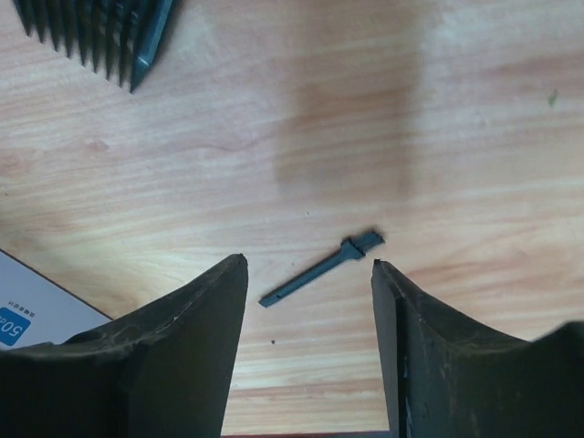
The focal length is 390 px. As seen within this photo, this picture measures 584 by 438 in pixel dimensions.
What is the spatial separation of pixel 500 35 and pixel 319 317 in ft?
0.532

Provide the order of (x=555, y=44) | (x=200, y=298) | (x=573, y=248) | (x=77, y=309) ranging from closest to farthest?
(x=200, y=298), (x=555, y=44), (x=573, y=248), (x=77, y=309)

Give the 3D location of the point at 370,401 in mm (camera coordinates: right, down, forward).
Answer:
(56, 128, 271)

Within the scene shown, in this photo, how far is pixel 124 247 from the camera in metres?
0.209

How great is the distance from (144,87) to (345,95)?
76 millimetres

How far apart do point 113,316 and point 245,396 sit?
0.110 m

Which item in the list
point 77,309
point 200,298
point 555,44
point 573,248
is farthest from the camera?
point 77,309

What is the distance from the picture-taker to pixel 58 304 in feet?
0.752

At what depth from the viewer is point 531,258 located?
0.579 feet

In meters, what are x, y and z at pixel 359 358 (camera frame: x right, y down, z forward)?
(0.042, 0.087, 0.242)

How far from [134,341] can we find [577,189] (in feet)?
0.557

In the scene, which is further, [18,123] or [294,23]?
[18,123]

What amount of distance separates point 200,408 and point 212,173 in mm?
101

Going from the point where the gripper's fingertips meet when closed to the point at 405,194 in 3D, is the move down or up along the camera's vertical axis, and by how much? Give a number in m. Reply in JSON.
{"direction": "up", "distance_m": 0.028}

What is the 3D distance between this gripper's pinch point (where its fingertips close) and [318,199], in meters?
0.035

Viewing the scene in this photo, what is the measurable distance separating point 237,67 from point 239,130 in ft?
0.081

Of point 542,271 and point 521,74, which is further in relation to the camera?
point 542,271

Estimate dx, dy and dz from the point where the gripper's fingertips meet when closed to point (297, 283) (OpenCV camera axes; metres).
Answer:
(-0.003, 0.016, 0.056)

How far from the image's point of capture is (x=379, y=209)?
0.563 feet

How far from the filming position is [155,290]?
0.742 feet

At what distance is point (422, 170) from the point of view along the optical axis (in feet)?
0.514

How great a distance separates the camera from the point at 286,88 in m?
0.145

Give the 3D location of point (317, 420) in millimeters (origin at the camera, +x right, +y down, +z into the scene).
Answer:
(20, 153, 297)

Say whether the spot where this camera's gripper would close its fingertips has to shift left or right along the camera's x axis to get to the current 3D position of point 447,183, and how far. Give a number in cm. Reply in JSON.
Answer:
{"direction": "right", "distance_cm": 5.9}

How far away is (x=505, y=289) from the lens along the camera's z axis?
0.191 meters

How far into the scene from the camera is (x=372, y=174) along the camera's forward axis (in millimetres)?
162

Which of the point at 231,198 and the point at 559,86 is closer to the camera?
the point at 559,86
